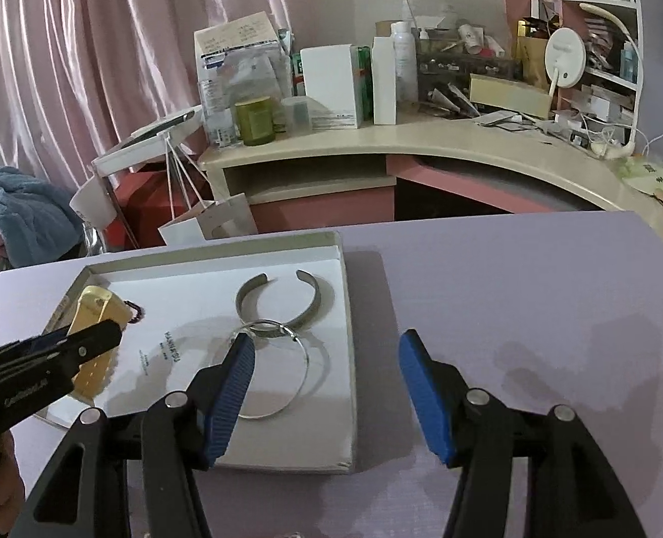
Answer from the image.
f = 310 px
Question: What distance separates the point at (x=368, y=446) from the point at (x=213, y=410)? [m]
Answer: 0.112 m

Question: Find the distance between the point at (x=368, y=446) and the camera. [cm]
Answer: 15.1 cm

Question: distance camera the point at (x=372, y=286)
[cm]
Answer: 24.6 cm

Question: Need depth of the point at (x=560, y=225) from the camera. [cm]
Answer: 27.4 cm

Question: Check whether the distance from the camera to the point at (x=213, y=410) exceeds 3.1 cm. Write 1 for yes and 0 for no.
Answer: 1

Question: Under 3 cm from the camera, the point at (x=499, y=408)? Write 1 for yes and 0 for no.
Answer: 0

